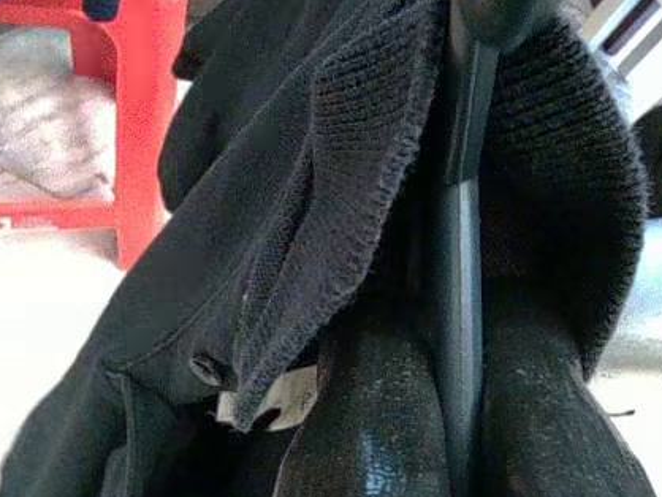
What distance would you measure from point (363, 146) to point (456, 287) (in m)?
0.02

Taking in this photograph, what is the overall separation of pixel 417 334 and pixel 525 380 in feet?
0.04

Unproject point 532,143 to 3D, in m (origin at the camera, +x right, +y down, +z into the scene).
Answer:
(0.023, -0.012, 0.072)

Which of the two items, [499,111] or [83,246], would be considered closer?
[499,111]

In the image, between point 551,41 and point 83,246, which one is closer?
point 551,41

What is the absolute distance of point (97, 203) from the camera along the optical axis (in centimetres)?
77.4

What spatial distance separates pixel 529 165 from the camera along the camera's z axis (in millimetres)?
74

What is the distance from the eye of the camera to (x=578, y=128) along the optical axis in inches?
2.71

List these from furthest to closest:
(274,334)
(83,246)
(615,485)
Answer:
(83,246), (274,334), (615,485)

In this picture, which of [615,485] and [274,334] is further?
[274,334]

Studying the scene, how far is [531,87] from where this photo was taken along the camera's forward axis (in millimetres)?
67

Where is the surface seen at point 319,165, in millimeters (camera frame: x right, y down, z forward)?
(-1, -10, 80)

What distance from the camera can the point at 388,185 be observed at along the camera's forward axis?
68 millimetres

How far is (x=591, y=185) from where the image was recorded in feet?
0.24

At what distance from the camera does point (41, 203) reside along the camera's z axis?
73.7cm

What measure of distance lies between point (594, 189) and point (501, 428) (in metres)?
0.03

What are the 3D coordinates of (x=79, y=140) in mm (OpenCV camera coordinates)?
(-343, -148, 916)

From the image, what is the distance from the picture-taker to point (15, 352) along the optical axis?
29.87 inches

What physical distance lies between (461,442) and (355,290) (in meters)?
0.02

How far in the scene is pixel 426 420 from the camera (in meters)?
0.06

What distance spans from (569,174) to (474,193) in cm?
1.2

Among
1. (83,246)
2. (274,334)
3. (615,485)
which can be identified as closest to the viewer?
(615,485)
